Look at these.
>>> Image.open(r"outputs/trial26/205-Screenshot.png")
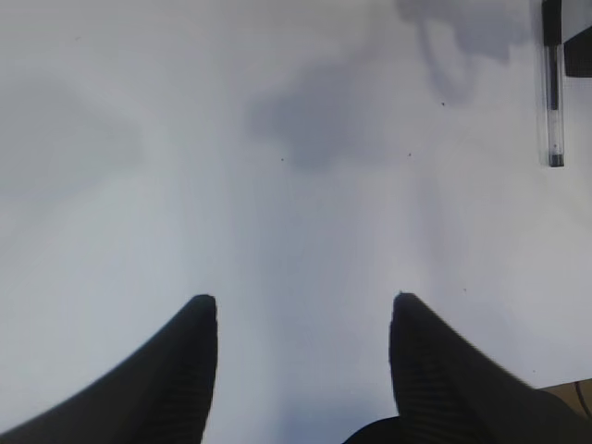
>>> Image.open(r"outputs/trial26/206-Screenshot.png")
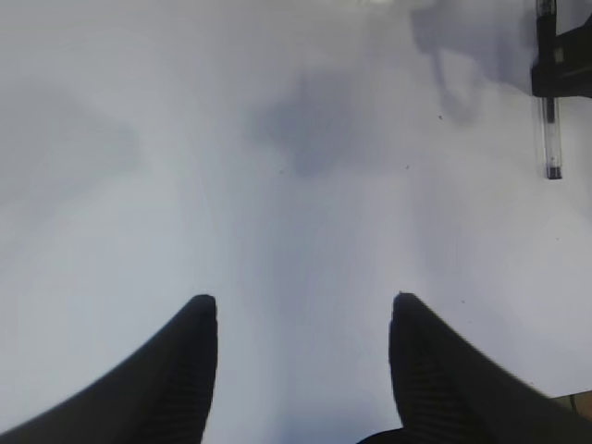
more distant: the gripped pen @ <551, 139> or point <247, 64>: the gripped pen @ <551, 139>
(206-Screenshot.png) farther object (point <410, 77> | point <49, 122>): point <410, 77>
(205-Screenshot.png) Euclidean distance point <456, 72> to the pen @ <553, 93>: 75 mm
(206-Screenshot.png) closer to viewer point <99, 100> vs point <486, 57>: point <99, 100>
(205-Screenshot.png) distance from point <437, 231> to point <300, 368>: 128 mm
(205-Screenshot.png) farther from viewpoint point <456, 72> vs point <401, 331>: point <456, 72>
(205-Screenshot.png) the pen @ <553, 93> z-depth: 318 mm
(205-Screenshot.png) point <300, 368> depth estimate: 294 mm
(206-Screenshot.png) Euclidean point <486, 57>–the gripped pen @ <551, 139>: 76 mm
